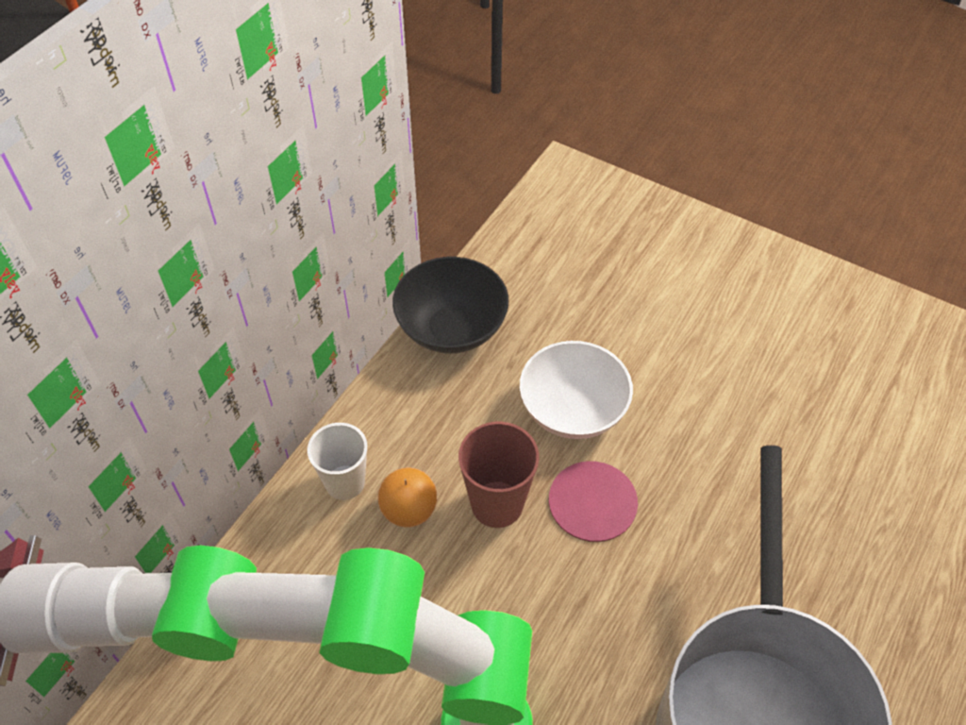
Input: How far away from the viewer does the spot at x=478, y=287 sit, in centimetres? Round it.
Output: The camera is separated from the spot at x=478, y=287 by 132 cm.
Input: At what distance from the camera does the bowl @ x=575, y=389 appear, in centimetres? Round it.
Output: The bowl @ x=575, y=389 has a depth from the camera of 125 cm.
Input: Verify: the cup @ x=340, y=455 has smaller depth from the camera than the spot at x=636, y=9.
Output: yes
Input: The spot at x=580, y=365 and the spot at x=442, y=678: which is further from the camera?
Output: Measured from the camera, the farther of the spot at x=580, y=365 and the spot at x=442, y=678 is the spot at x=580, y=365.
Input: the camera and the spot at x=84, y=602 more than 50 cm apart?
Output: yes
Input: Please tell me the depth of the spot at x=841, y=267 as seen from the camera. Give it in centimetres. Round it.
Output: The spot at x=841, y=267 lies at roughly 137 cm from the camera.
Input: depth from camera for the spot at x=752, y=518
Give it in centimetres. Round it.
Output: The estimated depth of the spot at x=752, y=518 from the camera is 115 cm.
